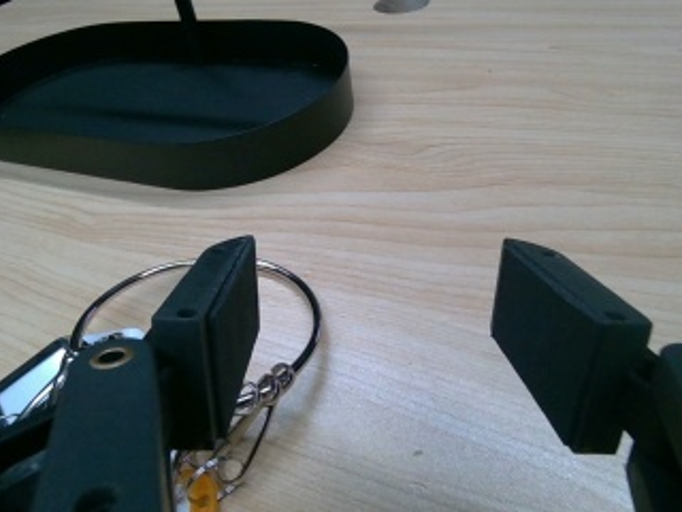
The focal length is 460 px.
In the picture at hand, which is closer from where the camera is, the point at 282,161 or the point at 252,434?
the point at 252,434

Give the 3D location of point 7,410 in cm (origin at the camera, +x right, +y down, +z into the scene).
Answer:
(-11.7, 5.4, 16.0)

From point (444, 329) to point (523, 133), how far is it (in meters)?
0.14

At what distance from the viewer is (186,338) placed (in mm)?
71

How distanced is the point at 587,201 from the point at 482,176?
49 millimetres

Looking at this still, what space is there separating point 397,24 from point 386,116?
0.15 meters

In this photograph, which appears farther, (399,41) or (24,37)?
(24,37)

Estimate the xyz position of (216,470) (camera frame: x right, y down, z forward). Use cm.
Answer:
(-3.7, 6.5, 13.9)

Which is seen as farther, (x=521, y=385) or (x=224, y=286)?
(x=521, y=385)

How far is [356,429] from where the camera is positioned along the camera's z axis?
0.15m

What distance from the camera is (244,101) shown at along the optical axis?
0.32 metres

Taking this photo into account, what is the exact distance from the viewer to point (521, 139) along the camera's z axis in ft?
0.82

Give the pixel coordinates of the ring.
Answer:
(307, 299)

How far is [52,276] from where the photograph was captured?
0.717ft

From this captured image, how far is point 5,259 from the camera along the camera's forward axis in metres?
0.23

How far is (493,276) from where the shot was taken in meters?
0.19

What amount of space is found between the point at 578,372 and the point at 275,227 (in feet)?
0.55

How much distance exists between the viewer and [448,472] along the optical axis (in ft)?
0.45
